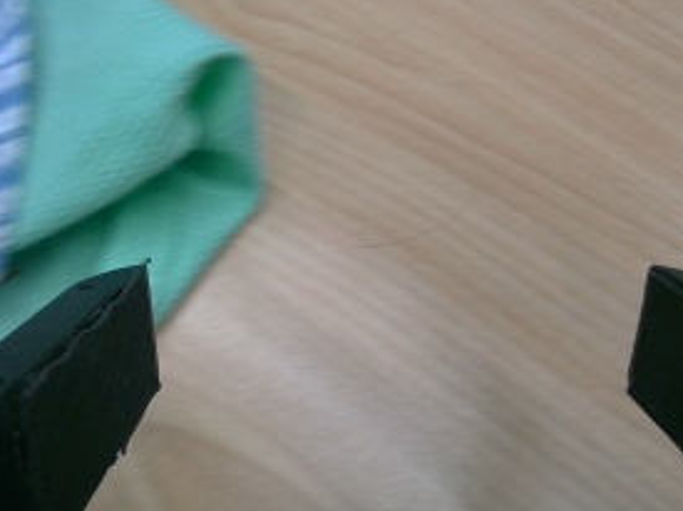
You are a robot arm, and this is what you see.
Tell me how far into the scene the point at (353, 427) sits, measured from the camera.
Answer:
Approx. 12.3 cm
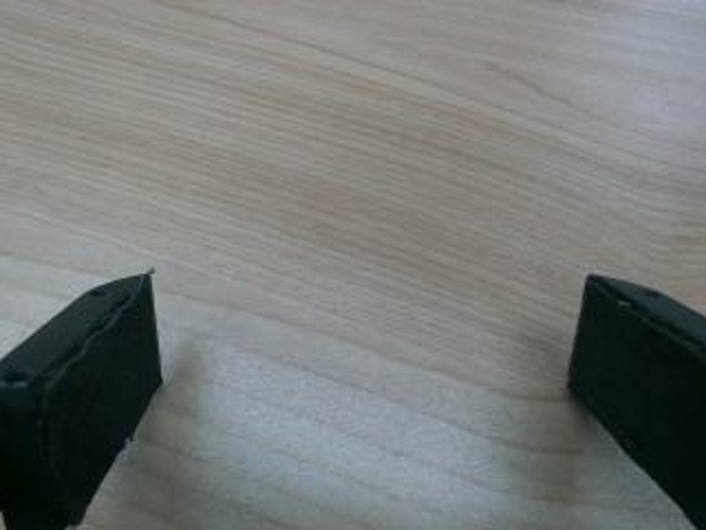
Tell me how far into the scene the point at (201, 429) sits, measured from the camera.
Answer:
Approx. 9.4 cm
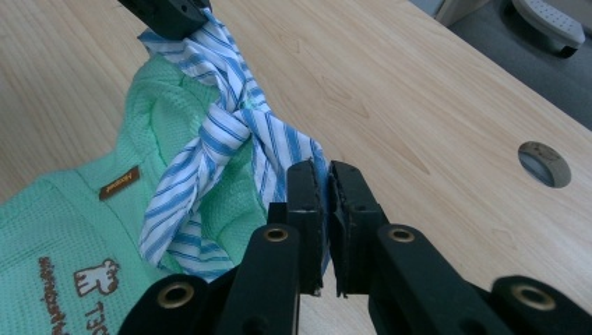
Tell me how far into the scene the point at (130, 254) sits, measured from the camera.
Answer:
Approx. 18.6 cm
